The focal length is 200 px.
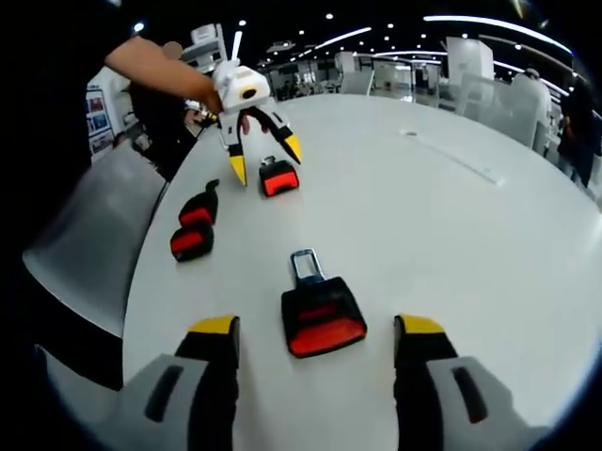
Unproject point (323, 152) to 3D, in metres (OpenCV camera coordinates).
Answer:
(0.030, -0.159, 0.380)

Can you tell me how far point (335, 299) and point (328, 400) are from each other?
0.073m

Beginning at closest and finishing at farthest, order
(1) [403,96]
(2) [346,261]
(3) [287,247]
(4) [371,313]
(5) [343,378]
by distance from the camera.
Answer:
(5) [343,378], (4) [371,313], (2) [346,261], (3) [287,247], (1) [403,96]

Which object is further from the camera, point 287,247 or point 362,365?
point 287,247

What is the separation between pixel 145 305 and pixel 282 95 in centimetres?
674.6

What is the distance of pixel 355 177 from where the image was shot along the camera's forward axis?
0.289 m

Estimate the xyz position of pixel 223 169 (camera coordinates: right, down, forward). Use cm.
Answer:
(-19.5, -14.2, 41.4)

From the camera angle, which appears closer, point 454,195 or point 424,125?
point 454,195

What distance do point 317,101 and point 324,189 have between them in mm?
1111

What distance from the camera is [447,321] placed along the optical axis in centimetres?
11.6

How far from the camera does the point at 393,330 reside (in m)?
0.124

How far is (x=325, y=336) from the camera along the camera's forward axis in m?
0.109

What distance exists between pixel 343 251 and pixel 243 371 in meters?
0.139

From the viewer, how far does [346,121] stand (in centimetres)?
56.8

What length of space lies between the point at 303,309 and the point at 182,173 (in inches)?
22.55

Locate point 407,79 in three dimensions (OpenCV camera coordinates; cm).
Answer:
(286.4, -438.5, 394.0)

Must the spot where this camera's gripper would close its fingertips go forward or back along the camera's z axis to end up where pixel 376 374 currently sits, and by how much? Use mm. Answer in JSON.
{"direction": "back", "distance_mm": 23}

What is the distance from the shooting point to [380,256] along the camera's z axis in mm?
176

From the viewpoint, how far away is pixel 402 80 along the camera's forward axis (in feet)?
13.308

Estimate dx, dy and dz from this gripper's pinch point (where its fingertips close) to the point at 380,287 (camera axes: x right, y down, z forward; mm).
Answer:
(56, -16, 28)

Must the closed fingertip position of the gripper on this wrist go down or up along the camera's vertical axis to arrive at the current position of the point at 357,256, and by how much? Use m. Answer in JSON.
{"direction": "up", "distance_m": 0.038}

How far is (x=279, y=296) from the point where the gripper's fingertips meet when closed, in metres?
0.047

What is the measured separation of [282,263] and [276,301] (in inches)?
1.60

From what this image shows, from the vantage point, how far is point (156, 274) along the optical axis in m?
0.202

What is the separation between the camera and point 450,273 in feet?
0.476

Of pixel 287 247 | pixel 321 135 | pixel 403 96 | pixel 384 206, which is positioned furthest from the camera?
pixel 403 96

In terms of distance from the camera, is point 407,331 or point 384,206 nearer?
point 407,331
